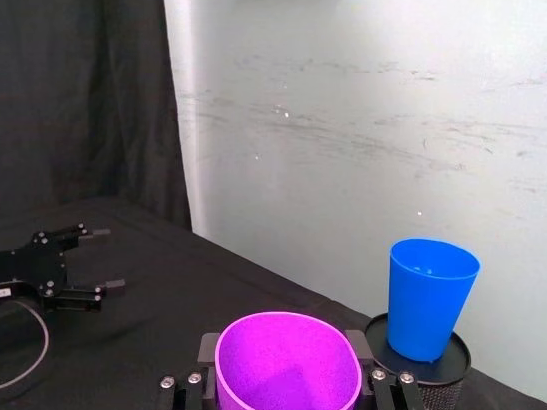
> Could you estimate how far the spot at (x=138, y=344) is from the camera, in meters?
Its depth is about 0.441 meters.
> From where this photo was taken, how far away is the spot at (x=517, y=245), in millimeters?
Around 654 millimeters.
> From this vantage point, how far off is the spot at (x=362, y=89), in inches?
Roughly 29.6 inches from the viewpoint.
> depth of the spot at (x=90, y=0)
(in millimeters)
I'd say 813 millimeters.
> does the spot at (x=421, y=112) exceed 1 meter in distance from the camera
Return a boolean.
False
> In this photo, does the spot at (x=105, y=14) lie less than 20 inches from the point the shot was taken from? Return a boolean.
False
